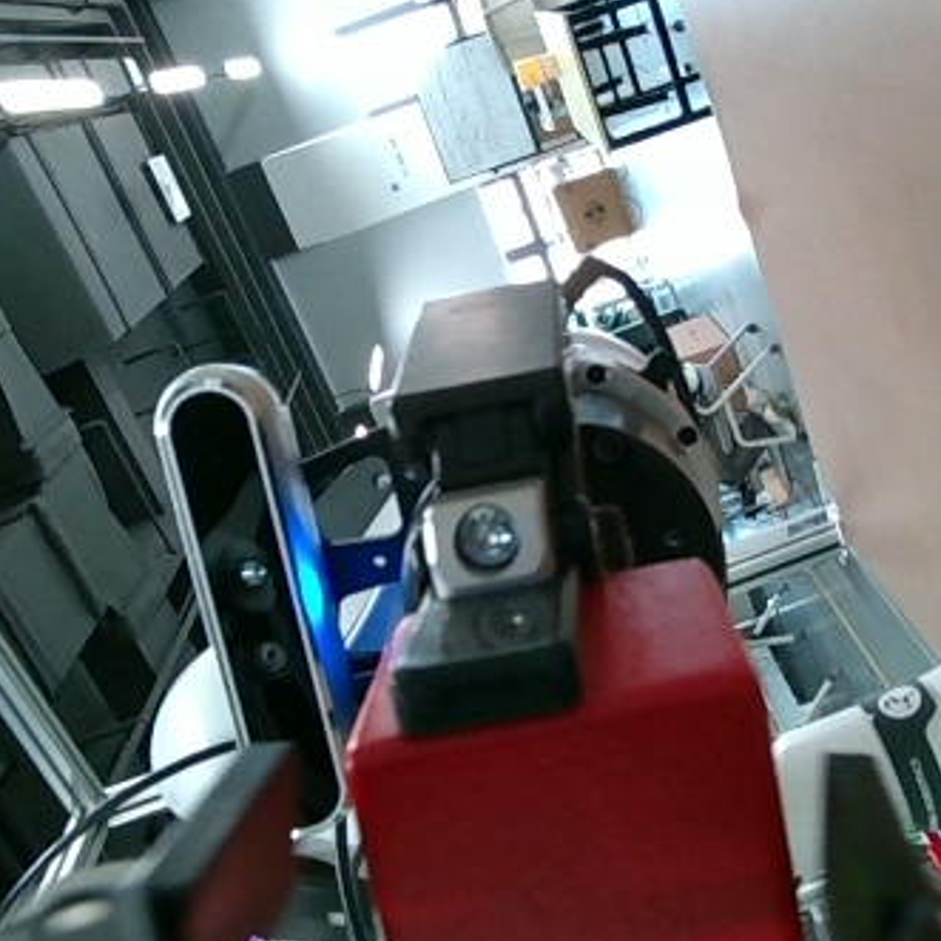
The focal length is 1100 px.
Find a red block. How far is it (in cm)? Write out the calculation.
Position in the image: (584, 888)
Edges: (373, 880), (774, 794)
Span in pixels = √((774 − 373)² + (880 − 794)²) = 410 px
True span ≈ 5.3 cm
Distance from the camera = focal length × true span ÷ span in pixels = 1100 × 5.3 ÷ 410 = 14.2 cm
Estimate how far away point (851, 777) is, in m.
0.141
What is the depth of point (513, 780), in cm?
14.1
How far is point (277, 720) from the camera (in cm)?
25.8
